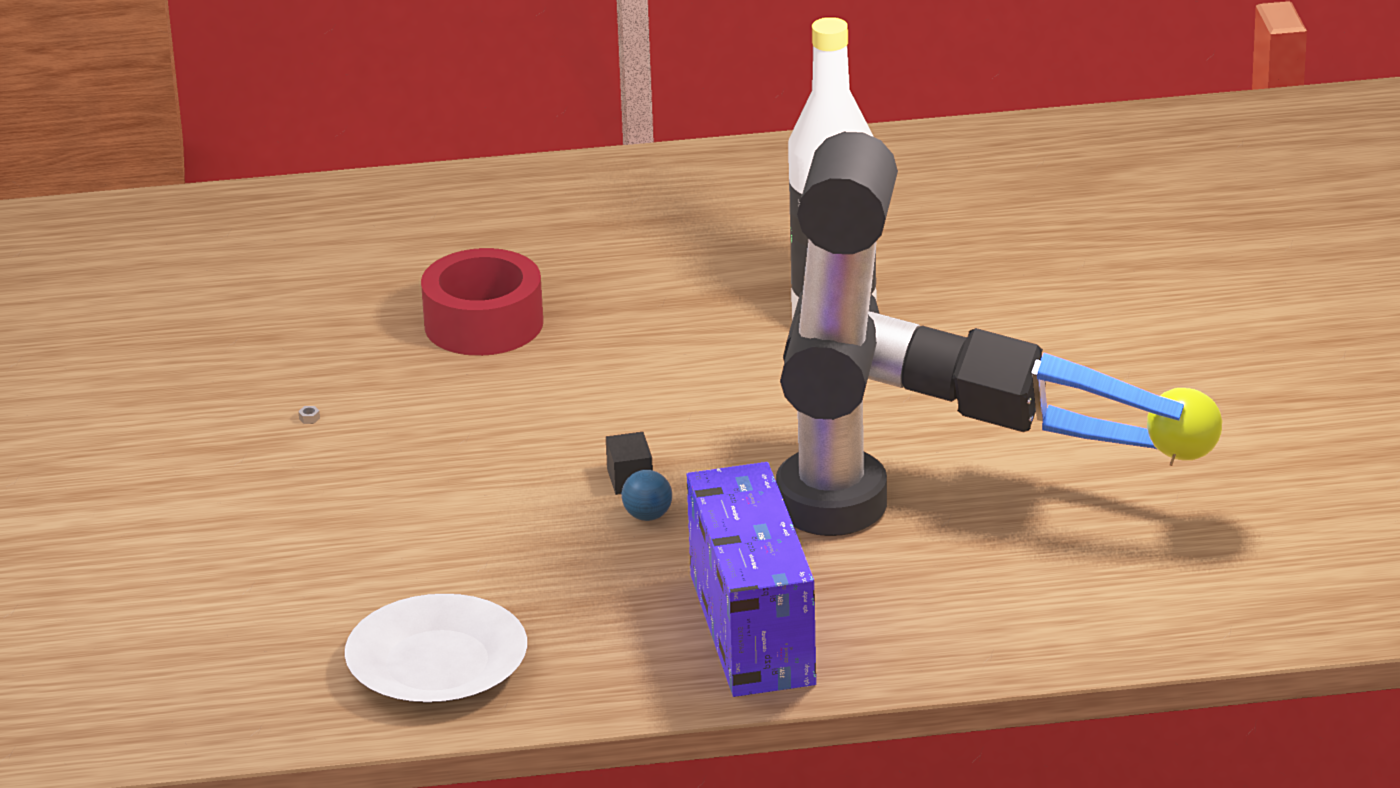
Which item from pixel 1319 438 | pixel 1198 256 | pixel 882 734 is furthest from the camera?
pixel 1198 256

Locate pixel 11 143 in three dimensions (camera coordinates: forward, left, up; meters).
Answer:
(5.476, 0.890, 0.324)

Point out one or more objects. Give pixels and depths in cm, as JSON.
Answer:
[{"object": "box", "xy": [751, 579], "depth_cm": 330.7}, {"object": "nut", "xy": [309, 415], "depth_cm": 369.9}]

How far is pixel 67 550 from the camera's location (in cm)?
355.0

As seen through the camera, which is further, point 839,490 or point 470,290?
point 470,290

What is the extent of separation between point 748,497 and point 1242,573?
416mm

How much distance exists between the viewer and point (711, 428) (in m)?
3.678

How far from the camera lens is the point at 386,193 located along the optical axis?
4.040 m

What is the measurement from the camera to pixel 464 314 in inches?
148.33

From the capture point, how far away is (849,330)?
11.305 ft

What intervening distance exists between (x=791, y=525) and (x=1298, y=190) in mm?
848

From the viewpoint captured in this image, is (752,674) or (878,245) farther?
(878,245)

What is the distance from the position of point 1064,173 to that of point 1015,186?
53 millimetres

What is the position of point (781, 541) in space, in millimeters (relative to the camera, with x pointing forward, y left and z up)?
(3349, -64, -117)

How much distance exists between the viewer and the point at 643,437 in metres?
3.608

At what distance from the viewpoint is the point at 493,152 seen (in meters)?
5.617

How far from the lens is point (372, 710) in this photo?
3349mm

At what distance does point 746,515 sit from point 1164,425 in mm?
355
